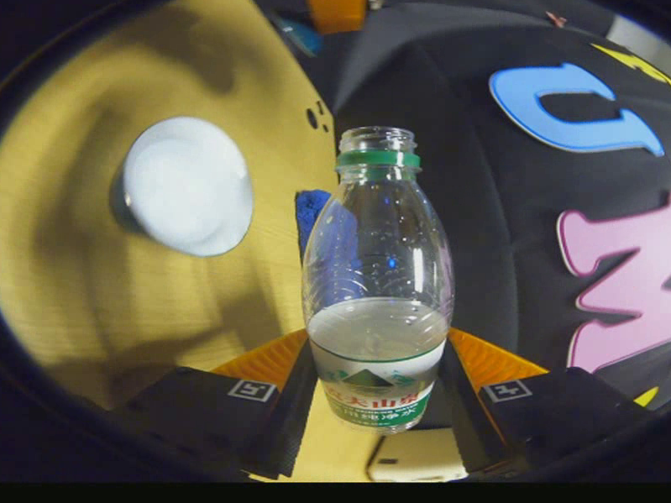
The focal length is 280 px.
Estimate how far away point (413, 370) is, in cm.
10.6
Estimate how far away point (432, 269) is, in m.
0.104
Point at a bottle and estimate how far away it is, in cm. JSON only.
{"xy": [375, 256], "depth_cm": 9.9}
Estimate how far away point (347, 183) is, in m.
0.106
